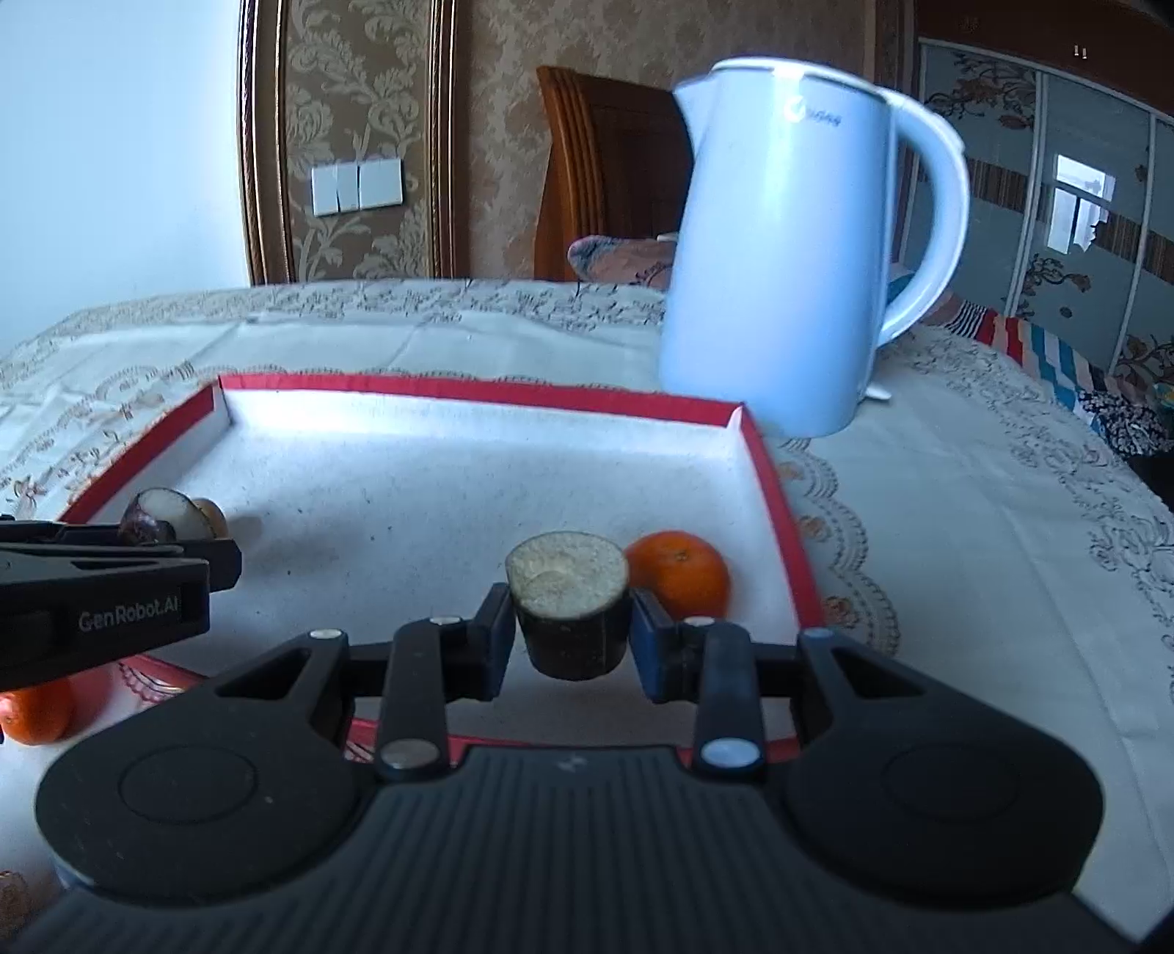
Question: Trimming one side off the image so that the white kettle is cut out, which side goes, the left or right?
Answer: Right

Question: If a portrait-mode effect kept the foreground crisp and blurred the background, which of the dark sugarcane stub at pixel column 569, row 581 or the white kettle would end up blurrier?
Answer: The white kettle

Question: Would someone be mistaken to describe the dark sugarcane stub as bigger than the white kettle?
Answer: Yes

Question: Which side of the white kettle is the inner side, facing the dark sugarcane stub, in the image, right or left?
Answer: Left

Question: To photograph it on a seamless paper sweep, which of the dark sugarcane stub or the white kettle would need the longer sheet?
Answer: The white kettle

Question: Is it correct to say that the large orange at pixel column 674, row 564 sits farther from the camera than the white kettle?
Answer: No

